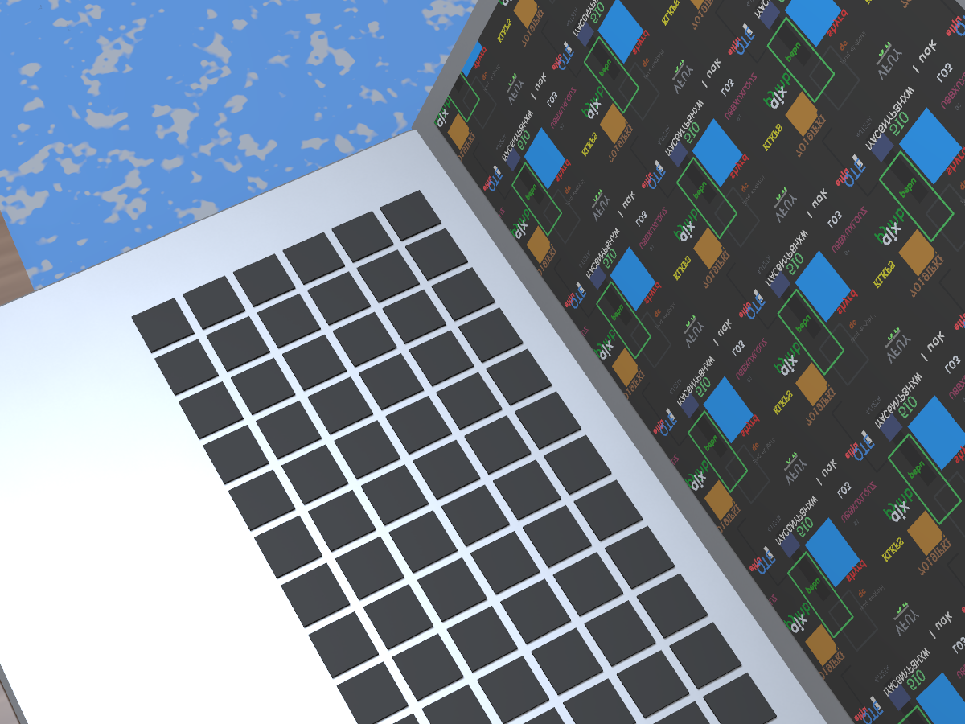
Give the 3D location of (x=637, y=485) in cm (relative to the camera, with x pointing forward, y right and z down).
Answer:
(61.2, 5.0, 4.0)

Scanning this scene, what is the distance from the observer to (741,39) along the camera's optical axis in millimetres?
562

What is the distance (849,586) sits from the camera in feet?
1.825

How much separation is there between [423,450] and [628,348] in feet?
0.244

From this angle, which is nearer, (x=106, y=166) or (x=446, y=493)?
(x=446, y=493)

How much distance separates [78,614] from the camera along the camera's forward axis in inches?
23.05

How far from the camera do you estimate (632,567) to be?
1.954 ft

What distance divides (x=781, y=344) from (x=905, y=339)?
4.6cm

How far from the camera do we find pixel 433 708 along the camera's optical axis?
0.570 m

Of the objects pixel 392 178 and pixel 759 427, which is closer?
pixel 759 427

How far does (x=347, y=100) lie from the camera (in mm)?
713

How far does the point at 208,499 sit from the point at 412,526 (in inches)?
2.60

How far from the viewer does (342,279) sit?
652 millimetres

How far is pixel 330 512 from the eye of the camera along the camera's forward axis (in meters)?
0.604

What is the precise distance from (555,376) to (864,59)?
6.32 inches

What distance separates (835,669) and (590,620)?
0.076m

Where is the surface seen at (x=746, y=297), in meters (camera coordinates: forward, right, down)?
(0.573, 0.080, -0.020)

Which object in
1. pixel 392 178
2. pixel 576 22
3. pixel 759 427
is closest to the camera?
pixel 759 427

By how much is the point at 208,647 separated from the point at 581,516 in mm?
124

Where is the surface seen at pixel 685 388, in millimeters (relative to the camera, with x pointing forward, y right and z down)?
(598, 64, 8)

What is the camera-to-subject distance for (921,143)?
20.33 inches

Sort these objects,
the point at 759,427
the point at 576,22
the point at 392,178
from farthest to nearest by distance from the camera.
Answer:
the point at 392,178
the point at 576,22
the point at 759,427
